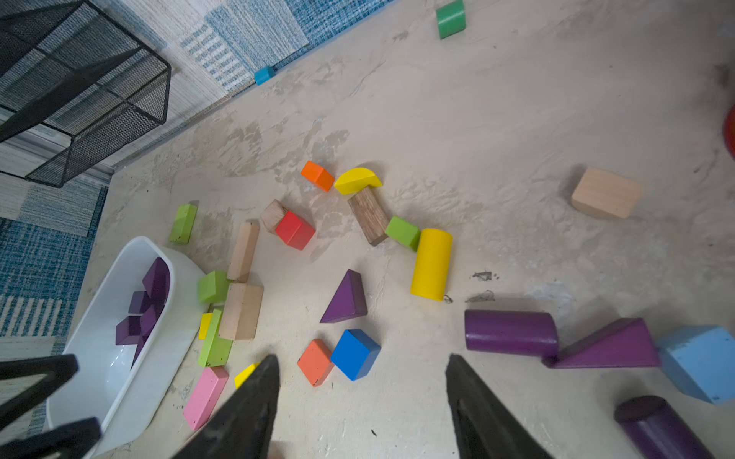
**Question:** If the purple cylinder at (x=511, y=333) were pushed to the left in the image, would it end up nearer the photo's centre?
**Answer:** yes

**Question:** When the purple wedge is pulled away from the purple cylinder at (x=511, y=333), which side of the purple wedge goes last, right or left?
**Answer:** right

